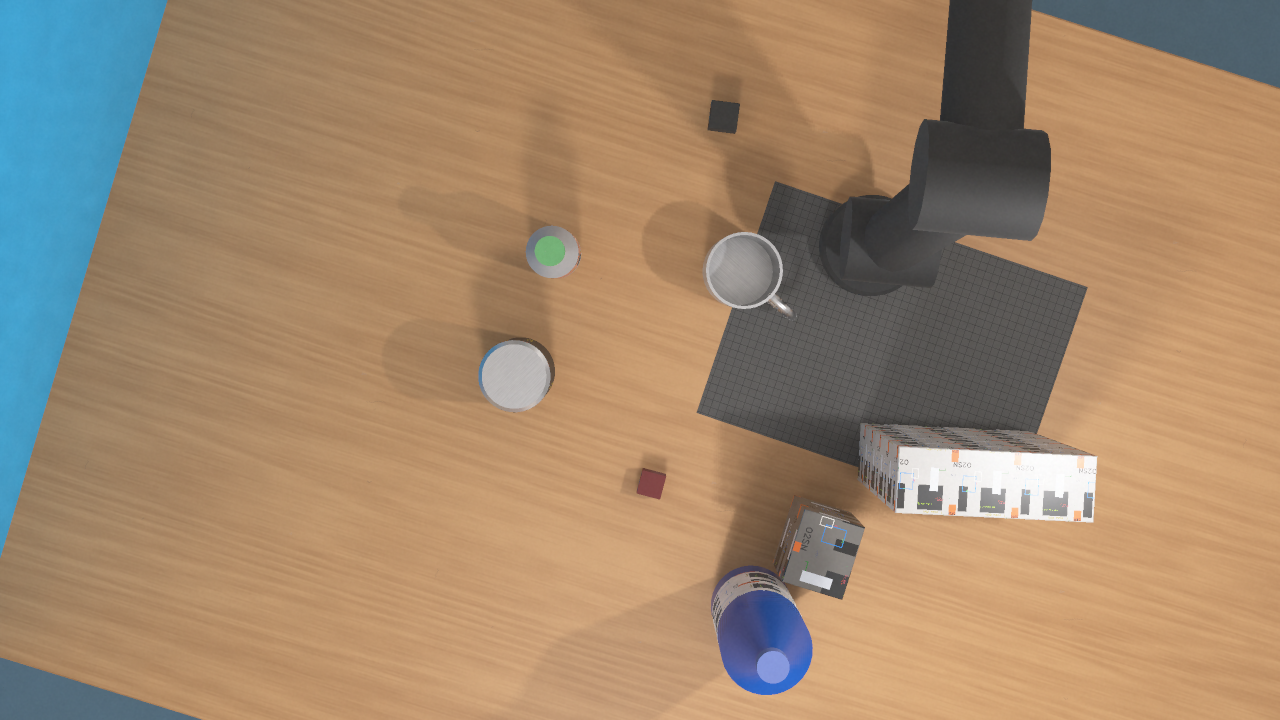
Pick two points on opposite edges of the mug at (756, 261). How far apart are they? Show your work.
Actual span ≈ 7.8 cm
Opposite edges: (745, 308), (762, 237)
Apparent span = √((762 - 745)² + (308 - 237)²) = 73 px
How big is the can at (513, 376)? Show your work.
Actual span ≈ 7.9 cm
Opposite edges: (489, 401), (543, 346)
Apparent span = √((543 - 489)² + (401 - 346)²) = 77 px
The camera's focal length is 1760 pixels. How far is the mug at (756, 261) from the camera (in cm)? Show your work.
Distance from the camera = focal length × actual span / apparent span = 1760 × 7.8 / 73 = 188.1 cm
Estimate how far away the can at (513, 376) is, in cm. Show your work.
Distance from the camera = focal length × actual span / apparent span = 1760 × 7.9 / 77 = 180.6 cm
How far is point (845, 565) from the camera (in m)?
1.79
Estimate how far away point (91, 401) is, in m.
1.91
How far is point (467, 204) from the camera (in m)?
1.90
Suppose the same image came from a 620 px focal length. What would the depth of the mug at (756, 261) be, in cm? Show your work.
Distance from the camera = focal length × actual span / apparent span = 620 × 7.8 / 73 = 66.2 cm
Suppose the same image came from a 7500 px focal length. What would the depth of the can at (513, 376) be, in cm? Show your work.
Distance from the camera = focal length × actual span / apparent span = 7500 × 7.9 / 77 = 769.5 cm
